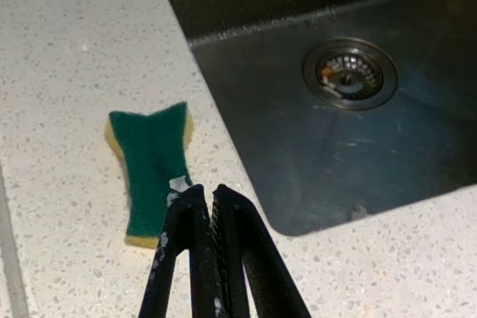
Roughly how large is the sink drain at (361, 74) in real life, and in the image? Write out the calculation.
Physical size: about 11.5 cm
Endpoints: (304, 74), (396, 74)
Size in the image = 396 - 304 = 92 px
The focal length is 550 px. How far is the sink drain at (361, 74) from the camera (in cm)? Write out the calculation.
Depth = focal length * physical size / size in the image = 550 * 11.5 / 92 = 68.8 cm
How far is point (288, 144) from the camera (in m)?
0.65
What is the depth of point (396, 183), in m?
0.62
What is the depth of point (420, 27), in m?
0.73
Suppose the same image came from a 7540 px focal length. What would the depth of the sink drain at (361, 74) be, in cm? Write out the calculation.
Depth = focal length * physical size / size in the image = 7540 * 11.5 / 92 = 942.5 cm
